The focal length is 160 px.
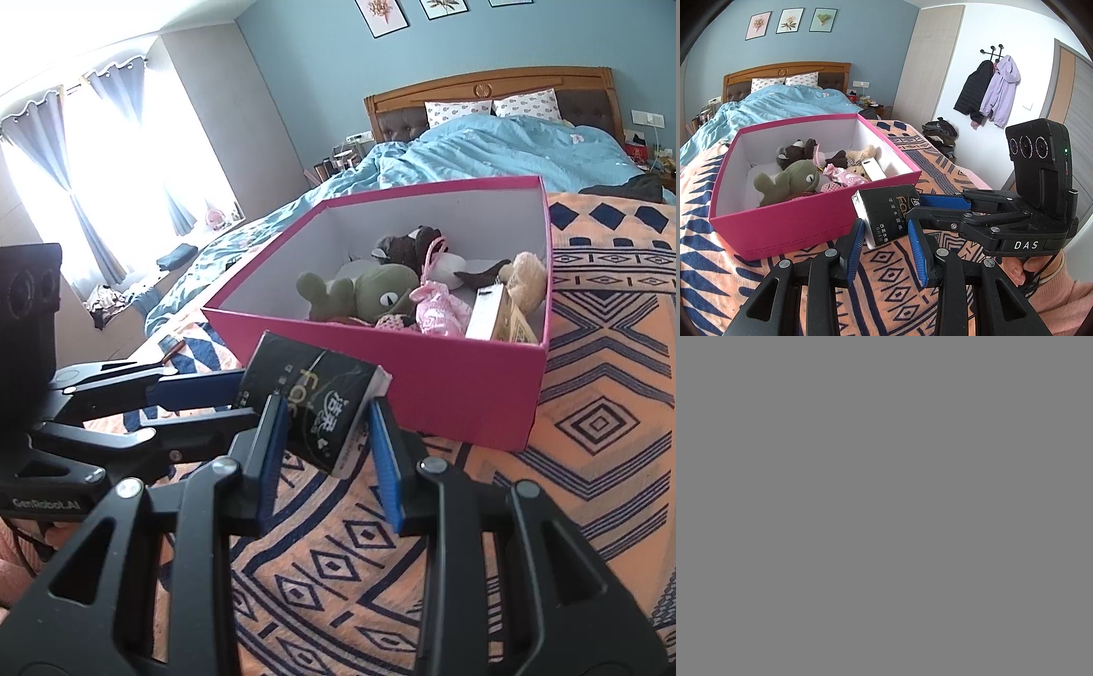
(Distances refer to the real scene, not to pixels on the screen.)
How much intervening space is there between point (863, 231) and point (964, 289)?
0.079 metres

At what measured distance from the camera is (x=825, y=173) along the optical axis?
9.49 inches

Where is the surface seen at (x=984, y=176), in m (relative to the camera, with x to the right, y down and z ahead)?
(0.938, -0.055, 1.351)

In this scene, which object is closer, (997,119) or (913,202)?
(913,202)

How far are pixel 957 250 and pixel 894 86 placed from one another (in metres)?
2.417

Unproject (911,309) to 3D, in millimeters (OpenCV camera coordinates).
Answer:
(31, 167, 158)

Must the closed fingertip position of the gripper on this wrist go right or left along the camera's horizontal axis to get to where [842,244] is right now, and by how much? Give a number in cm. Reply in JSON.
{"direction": "left", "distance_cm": 2.6}

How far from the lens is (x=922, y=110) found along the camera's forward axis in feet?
6.067

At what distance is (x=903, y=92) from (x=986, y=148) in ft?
4.685

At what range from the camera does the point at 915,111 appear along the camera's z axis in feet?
6.376

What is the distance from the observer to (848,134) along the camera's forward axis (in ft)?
1.222

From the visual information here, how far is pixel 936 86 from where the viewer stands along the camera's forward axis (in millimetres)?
1578

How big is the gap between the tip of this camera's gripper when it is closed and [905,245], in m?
0.131

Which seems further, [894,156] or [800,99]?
[800,99]

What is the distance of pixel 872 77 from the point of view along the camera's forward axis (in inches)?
73.67

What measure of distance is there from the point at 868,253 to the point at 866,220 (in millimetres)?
128

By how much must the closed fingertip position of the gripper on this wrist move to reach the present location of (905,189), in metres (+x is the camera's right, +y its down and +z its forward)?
(0.015, -0.029, 0.009)

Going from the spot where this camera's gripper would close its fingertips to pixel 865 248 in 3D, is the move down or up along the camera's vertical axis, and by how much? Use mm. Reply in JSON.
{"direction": "down", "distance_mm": 63}

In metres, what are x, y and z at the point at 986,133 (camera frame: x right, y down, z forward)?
(0.925, -0.459, 1.238)

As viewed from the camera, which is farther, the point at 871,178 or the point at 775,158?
the point at 775,158

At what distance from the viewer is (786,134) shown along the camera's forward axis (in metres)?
0.278

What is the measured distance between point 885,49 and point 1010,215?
2.409 metres

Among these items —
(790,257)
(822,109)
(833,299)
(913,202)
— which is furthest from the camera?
(822,109)

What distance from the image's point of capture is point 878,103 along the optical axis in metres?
2.172

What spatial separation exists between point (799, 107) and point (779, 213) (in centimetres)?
114.4

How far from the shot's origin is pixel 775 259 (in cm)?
16.2

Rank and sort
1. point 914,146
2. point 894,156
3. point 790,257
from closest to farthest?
1. point 790,257
2. point 894,156
3. point 914,146
